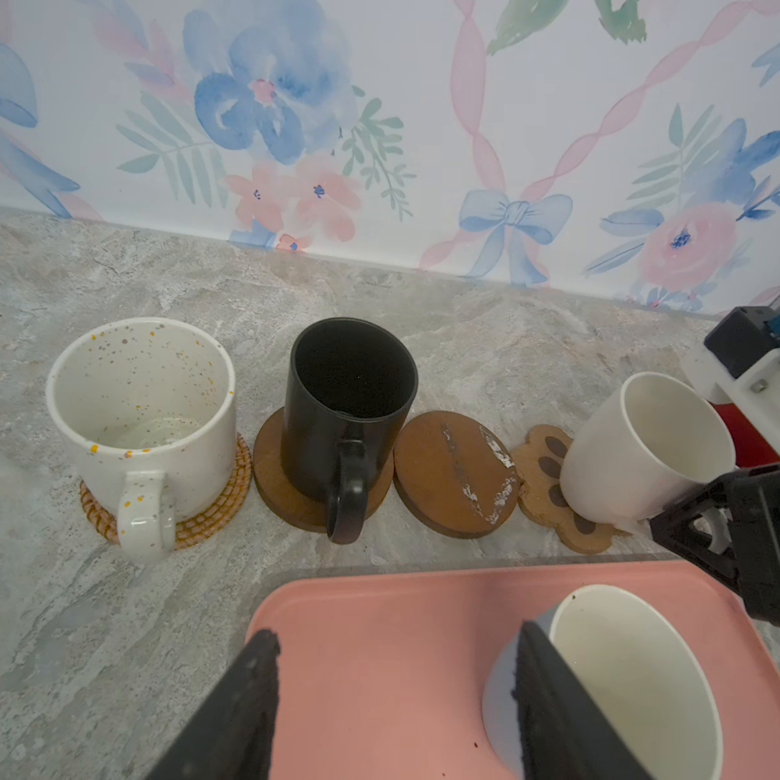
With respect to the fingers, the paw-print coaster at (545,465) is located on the right.
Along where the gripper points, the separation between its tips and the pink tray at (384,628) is 4.9 inches.
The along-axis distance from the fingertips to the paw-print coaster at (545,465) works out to 10.3 inches.
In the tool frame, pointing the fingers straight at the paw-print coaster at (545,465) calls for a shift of 5.4 inches right and 5.6 inches down.
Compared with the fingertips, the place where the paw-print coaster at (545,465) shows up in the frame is higher.
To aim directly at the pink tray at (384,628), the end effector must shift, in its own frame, down.
